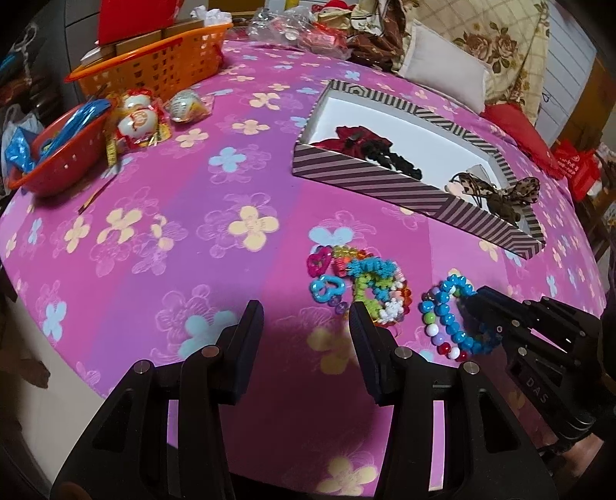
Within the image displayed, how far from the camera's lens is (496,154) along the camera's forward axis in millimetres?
301

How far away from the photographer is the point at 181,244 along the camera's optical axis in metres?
0.162

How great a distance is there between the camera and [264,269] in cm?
16.2

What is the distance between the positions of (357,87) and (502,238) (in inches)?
11.82

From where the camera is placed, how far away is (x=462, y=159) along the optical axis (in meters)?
0.301

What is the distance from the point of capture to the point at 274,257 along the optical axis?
0.551ft

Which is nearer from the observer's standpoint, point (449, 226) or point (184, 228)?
point (184, 228)

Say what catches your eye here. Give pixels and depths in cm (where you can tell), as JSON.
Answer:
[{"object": "orange basket", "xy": [162, 62]}, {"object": "blue bead bracelet", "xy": [446, 313]}, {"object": "striped box", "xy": [362, 181], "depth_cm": 20.0}, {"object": "leopard bow", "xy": [512, 196]}, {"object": "red colander", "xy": [58, 154]}]

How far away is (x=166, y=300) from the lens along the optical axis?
139 millimetres

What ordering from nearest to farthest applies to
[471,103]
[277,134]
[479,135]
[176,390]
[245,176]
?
[176,390] < [245,176] < [277,134] < [479,135] < [471,103]

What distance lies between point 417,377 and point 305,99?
37.9 centimetres

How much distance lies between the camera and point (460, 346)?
0.458ft

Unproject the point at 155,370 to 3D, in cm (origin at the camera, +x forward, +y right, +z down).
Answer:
(6.6, -5.5, 4.4)

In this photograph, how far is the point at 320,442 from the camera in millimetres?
107

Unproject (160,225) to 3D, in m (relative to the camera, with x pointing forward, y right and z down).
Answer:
(0.169, -0.118, -0.022)

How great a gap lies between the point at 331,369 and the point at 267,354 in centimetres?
4.0

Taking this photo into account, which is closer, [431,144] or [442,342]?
[442,342]

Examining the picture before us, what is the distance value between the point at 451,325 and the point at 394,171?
0.132m
